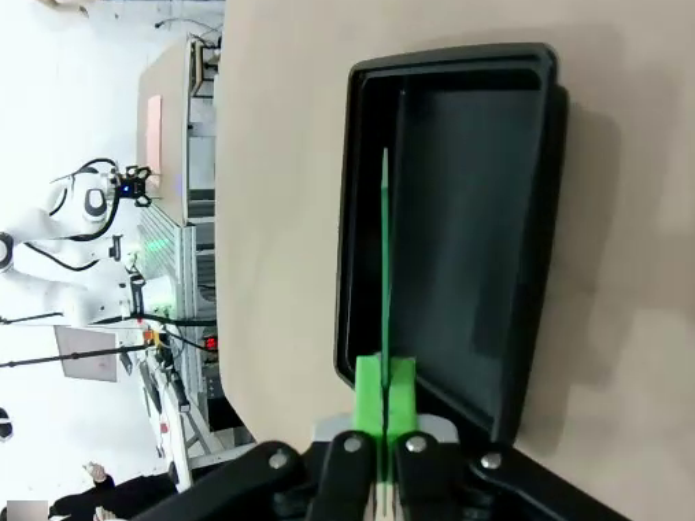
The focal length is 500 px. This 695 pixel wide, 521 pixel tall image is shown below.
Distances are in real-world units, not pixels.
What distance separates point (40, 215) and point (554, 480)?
1.81 metres

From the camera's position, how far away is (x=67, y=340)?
88.40 inches

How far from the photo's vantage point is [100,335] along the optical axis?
2.33m

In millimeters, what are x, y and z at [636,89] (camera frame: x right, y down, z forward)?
(108, -64, 153)

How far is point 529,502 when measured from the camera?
0.09 metres

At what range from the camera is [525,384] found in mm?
206

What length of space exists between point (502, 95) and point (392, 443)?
164 millimetres

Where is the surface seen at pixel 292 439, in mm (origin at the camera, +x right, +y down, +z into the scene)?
(-56, 178, 465)

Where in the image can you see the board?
(384,239)

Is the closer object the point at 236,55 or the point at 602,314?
the point at 602,314

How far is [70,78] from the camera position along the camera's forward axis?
2469 mm

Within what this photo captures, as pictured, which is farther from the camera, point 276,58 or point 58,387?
point 58,387

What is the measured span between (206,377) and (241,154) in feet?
4.37

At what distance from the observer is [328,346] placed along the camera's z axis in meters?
0.38

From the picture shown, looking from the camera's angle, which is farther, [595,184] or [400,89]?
[400,89]

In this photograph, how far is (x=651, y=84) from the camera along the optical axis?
147 mm

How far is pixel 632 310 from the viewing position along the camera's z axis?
16.5cm

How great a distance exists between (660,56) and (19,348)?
3290 mm
